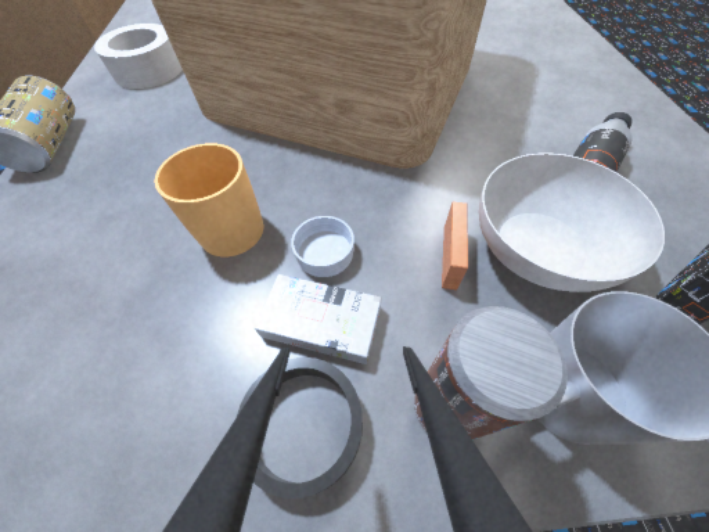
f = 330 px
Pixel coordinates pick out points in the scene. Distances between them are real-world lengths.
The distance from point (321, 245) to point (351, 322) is 10.2 centimetres.
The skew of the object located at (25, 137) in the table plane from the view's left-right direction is 80 deg.
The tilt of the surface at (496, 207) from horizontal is 46 deg.
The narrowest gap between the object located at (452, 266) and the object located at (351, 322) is 6.3 centimetres.
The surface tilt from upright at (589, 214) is 44 deg.
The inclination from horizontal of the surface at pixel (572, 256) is 0 deg.
